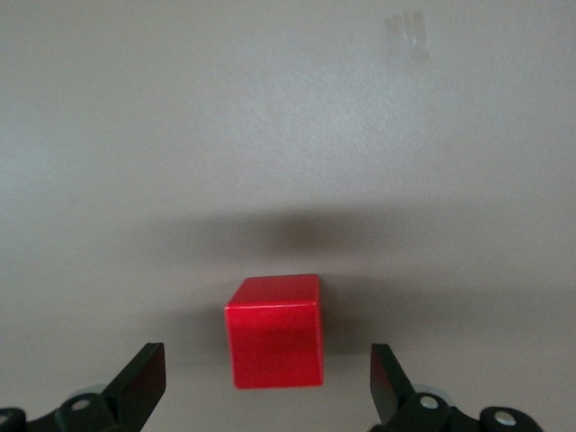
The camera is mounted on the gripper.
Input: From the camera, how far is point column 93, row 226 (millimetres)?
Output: About 233 millimetres from the camera.
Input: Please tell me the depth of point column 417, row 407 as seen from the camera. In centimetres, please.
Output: About 10 centimetres from the camera.
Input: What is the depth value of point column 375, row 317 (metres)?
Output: Looks like 0.23 metres.
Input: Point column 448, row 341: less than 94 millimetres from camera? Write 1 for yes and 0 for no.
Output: 0
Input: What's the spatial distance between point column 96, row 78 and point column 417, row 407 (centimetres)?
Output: Looks like 25 centimetres.
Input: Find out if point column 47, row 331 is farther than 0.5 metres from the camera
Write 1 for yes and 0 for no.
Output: 0
